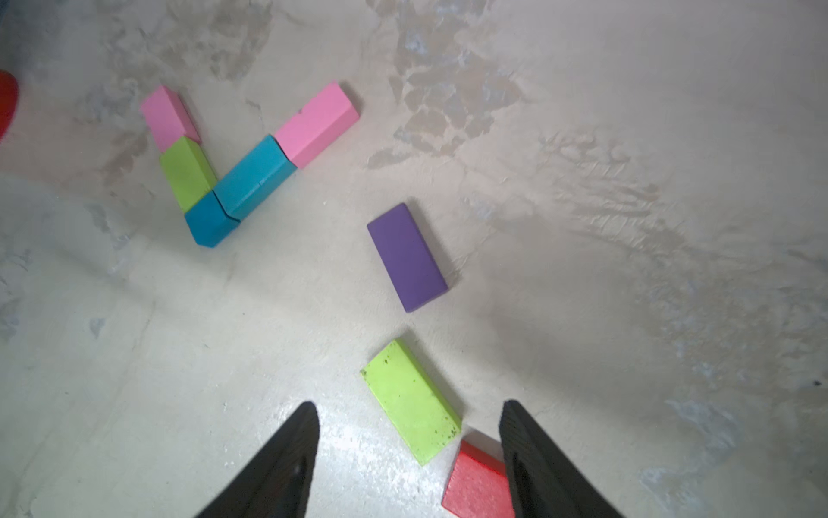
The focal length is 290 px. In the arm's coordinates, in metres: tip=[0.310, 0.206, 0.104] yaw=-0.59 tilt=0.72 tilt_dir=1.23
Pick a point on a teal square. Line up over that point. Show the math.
Teal square: pixel (210, 222)
Going straight down, the gripper lands at: (440, 379)
Error right in the image ~ -0.172 m
Error up in the image ~ 0.100 m
Image right, in the arm's axes = (cos(yaw), sin(yaw)) = (cos(-0.59), sin(-0.59)) = (0.831, -0.556)
Image up, in the arm's axes = (-sin(yaw), cos(yaw)) = (0.556, 0.831)
Move = error right * image right + error up * image up = -0.172 * (0.831, -0.556) + 0.100 * (0.556, 0.831) = (-0.087, 0.179) m
New position = tip + move = (0.310, 0.206) + (-0.087, 0.179) = (0.223, 0.385) m
Length of the move = sqrt((-0.087)**2 + 0.179**2) = 0.199 m
Lined up before moving (within 0.02 m)? 0.199 >= 0.02, so no
